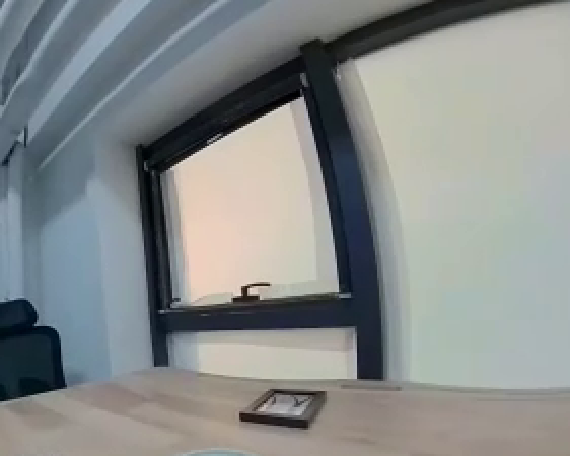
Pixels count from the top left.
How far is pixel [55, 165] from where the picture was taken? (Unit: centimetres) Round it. 147cm
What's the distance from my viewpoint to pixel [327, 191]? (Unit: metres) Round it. 1.07m
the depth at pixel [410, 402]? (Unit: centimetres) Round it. 51cm
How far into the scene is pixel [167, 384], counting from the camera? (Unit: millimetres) 692mm
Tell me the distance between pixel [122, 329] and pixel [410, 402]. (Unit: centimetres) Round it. 111cm
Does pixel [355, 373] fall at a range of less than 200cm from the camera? yes
